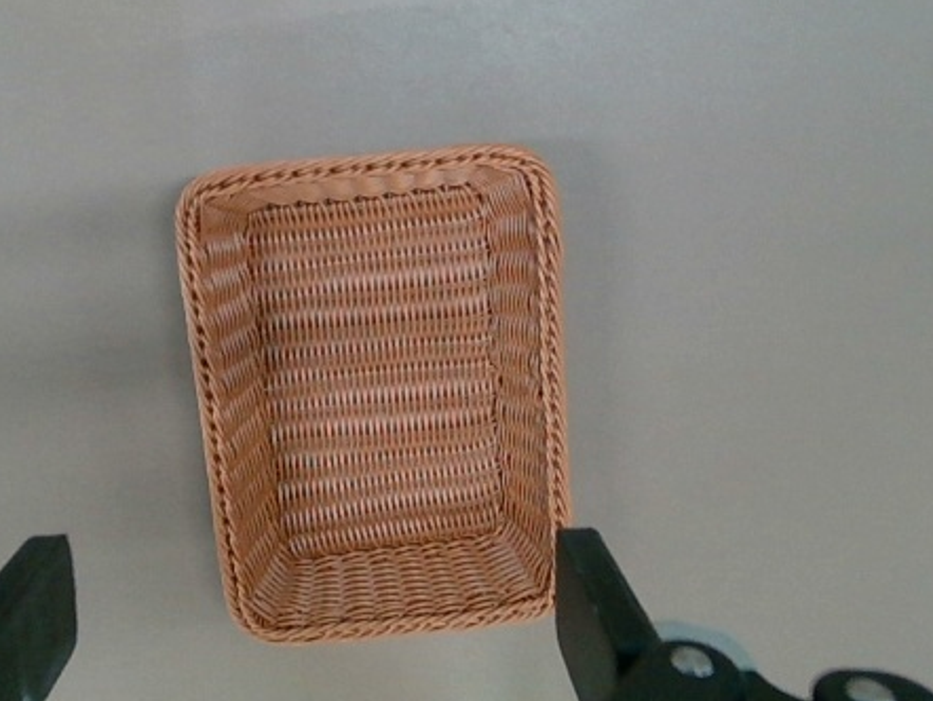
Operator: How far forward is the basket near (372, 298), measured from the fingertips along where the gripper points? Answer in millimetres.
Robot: 416 mm
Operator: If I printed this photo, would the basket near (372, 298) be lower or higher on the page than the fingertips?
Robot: higher
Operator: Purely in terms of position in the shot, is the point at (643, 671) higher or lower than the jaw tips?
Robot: lower
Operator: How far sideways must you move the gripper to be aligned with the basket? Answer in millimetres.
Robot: right: 16 mm
